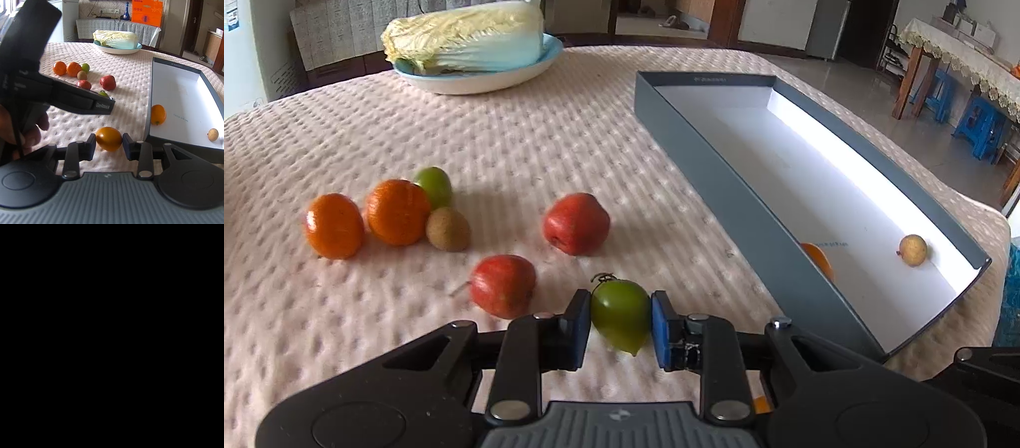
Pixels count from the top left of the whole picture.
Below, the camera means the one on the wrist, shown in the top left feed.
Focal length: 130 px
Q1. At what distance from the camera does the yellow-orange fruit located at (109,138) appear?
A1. approx. 129 millimeters

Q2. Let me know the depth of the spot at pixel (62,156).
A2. approx. 86 millimeters

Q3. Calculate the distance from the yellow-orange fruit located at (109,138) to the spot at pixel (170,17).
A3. approx. 2215 millimeters

